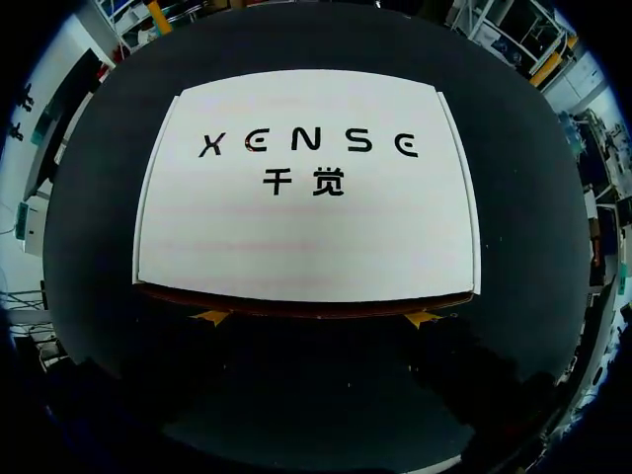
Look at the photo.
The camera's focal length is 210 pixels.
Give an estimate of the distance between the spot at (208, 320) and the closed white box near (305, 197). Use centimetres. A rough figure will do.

approx. 7 cm

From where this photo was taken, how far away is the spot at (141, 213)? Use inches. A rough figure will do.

approx. 3 in

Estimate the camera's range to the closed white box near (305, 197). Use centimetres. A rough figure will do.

approx. 9 cm

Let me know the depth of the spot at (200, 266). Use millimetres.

approx. 80 mm

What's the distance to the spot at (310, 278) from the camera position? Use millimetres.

approx. 80 mm

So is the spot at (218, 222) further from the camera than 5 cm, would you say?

yes

